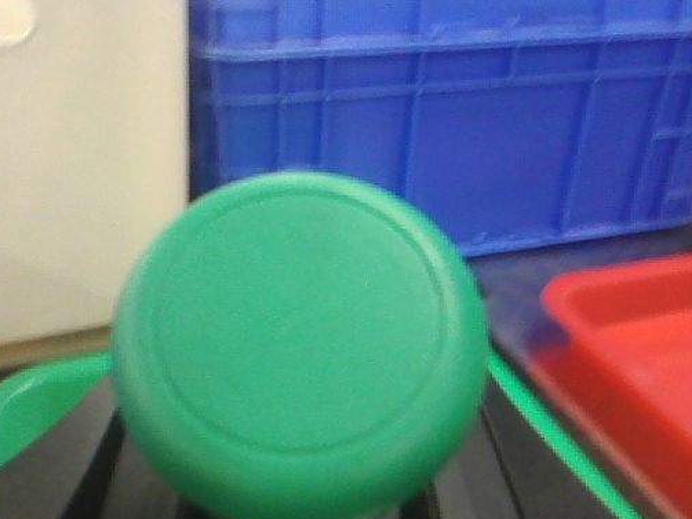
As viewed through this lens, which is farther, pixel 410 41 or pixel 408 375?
pixel 410 41

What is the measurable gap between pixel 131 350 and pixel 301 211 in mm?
24

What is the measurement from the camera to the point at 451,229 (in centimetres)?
51.5

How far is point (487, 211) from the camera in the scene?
1.703 feet

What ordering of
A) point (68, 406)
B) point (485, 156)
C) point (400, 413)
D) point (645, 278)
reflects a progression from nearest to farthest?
point (400, 413) → point (68, 406) → point (645, 278) → point (485, 156)

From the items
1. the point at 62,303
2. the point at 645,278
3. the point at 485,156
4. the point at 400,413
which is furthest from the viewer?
the point at 485,156

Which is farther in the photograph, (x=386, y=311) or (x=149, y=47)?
(x=149, y=47)

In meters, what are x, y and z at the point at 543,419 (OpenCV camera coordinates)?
(0.092, 0.075, 0.335)

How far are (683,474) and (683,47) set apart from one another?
1.022ft

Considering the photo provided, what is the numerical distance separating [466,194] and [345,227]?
440mm

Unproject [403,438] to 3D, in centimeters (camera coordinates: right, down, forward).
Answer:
(0.5, 1.7, 6.7)

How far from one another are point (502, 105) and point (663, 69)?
13.0cm

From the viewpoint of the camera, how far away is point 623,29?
1.561 ft

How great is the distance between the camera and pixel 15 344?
0.403m

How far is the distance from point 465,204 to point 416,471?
453mm

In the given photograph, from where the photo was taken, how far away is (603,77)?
492 millimetres

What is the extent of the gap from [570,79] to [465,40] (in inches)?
3.60

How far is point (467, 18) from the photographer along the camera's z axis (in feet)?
1.437

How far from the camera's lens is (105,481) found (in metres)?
0.080

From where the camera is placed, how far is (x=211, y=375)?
6.8 centimetres

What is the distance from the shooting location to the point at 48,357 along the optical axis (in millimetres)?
397

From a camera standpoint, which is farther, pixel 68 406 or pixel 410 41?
pixel 410 41

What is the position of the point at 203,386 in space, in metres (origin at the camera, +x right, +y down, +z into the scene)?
(-0.014, 0.012, 0.067)
